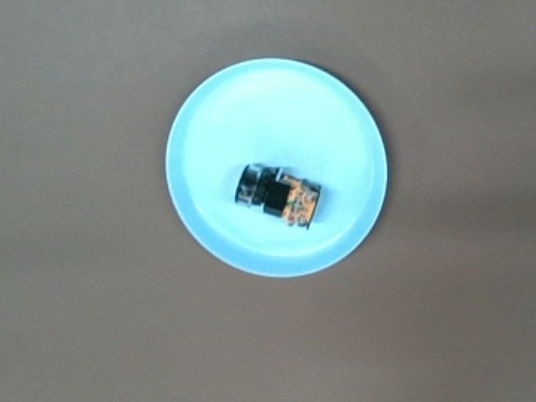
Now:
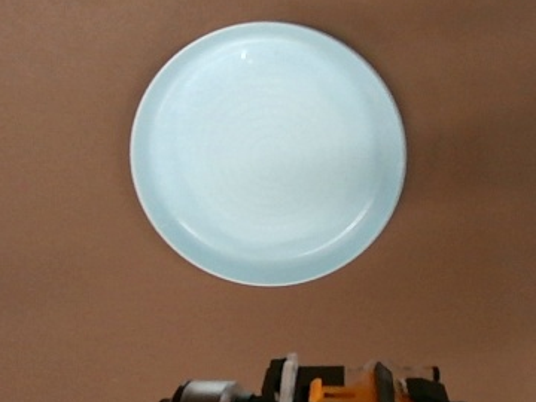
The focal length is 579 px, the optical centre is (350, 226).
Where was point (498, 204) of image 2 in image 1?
[467, 242]
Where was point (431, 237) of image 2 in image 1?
[405, 261]
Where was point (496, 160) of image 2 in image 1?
[470, 203]
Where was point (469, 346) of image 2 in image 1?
[428, 365]
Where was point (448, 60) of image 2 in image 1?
[437, 112]
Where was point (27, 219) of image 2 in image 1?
[81, 186]
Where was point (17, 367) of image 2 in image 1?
[51, 305]
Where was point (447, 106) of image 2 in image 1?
[432, 151]
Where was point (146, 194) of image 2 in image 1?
[174, 182]
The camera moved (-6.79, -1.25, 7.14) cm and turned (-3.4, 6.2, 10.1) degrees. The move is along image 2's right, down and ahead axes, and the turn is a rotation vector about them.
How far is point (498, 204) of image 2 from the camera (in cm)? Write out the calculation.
Same point in image 1: (467, 242)
Lens distortion: small
Corrected for the turn = (467, 242) rotated by (3.4, -6.2, -10.1) degrees = (401, 193)
Disparity in x = 401 - 498 = -97 px
Pixels from centre = 401 - 350 = 51 px
Depth = (focal length * move right - pixels from centre * move ahead) / disparity = (579 * (-6.79) - 51 * 7.14) / (-97) = (-3931.41 - 364.14) / (-97) = -4295.55 / (-97) = 44.3 cm
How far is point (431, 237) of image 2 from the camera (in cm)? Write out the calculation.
Same point in image 1: (405, 261)
Lens distortion: small
Corrected for the turn = (405, 261) rotated by (3.4, -6.2, -10.1) degrees = (345, 222)
Disparity in x = 345 - 431 = -86 px
Pixels from centre = 345 - 350 = -5 px
Depth = (focal length * move right - pixels from centre * move ahead) / disparity = (579 * (-6.79) - (-5) * 7.14) / (-86) = (-3931.41 - (-35.7)) / (-86) = -3895.71 / (-86) = 45.3 cm
